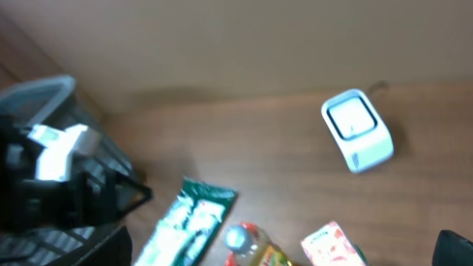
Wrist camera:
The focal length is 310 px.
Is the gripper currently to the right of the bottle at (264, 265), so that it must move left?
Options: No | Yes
Yes
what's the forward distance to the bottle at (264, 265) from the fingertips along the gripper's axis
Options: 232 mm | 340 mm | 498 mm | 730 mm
232 mm
